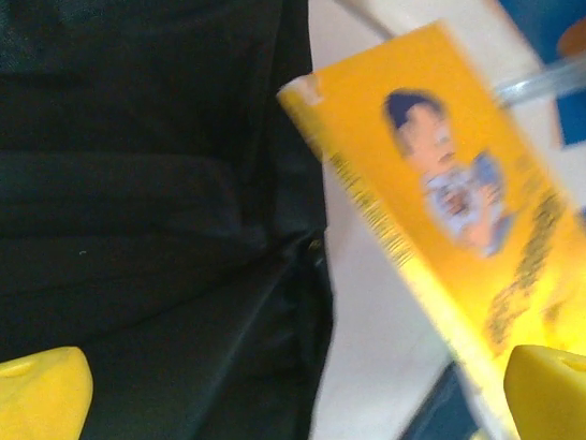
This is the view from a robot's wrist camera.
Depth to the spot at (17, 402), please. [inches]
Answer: Around 2.8 in.
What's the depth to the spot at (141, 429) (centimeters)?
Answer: Around 19.2 cm.
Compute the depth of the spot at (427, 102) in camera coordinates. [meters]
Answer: Around 0.232 m.
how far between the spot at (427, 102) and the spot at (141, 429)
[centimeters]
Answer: Around 21.9 cm.
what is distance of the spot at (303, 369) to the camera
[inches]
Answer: Around 10.9 in.
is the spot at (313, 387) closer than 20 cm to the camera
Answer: No.
